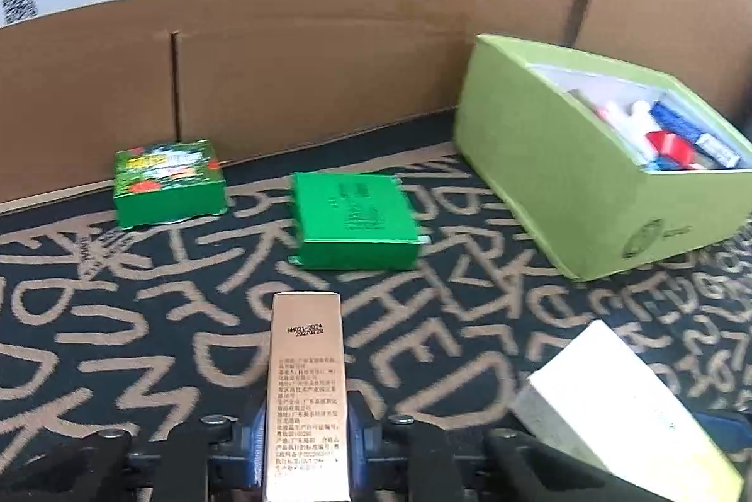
What's the minimum gripper opening that fits around the green box at (353, 220)? Use centimeters. Digits only.
6.0
how far away is the green box at (353, 220) from the camera in this shot
Use centimeters. Digits only.
22.4
